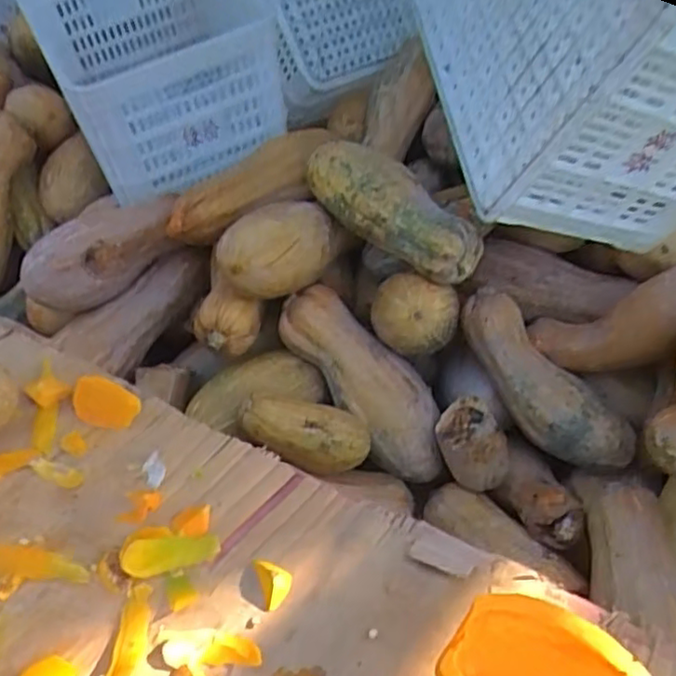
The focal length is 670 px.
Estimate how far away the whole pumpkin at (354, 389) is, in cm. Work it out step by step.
Opposite edges: (300, 291), (439, 476)
True span: about 36.3 cm
Apparent span = sqrt((439 - 300)^2 + (476 - 291)^2) = 231 px
Distance from the camera = focal length * true span / apparent span = 670 * 36.3 / 231 = 105.3 cm
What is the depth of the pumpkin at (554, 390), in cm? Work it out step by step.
Opposite edges: (467, 298), (626, 467)
True span: about 34.9 cm
Apparent span = sqrt((626 - 467)^2 + (467 - 298)^2) = 232 px
Distance from the camera = focal length * true span / apparent span = 670 * 34.9 / 232 = 100.8 cm
